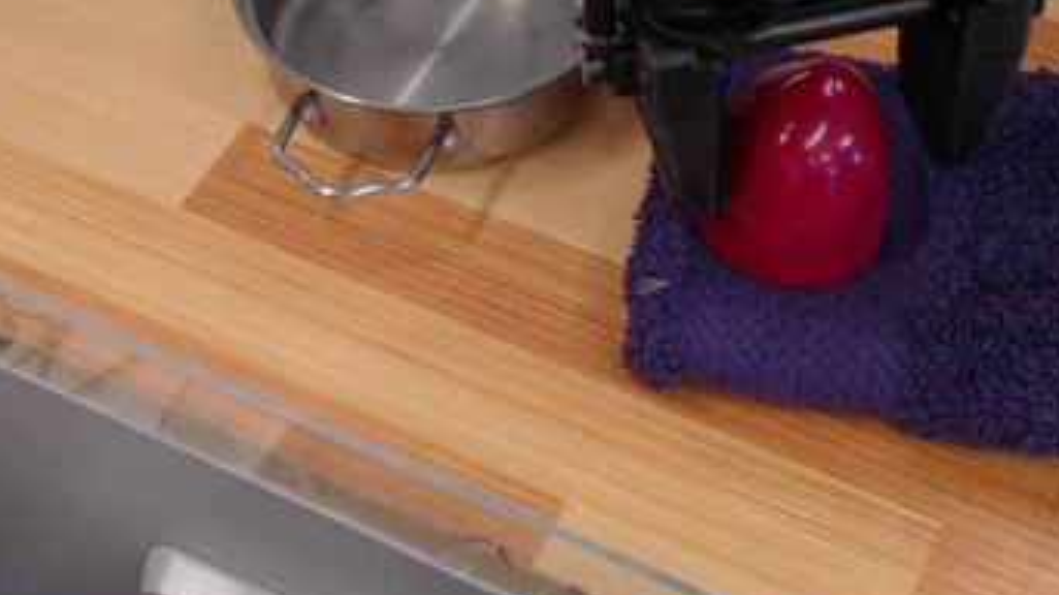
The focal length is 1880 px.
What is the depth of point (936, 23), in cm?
39.1
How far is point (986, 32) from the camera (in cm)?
37.4
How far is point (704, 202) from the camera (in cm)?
39.4
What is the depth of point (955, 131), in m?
0.394
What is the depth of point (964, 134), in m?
0.395
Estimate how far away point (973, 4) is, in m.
0.370
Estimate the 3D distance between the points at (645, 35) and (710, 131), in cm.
2.6
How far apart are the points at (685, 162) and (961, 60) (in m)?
0.059
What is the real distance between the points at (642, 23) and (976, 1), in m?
0.067
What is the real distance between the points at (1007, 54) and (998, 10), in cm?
1.3
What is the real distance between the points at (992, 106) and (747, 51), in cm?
5.5
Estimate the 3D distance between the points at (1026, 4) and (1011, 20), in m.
0.004
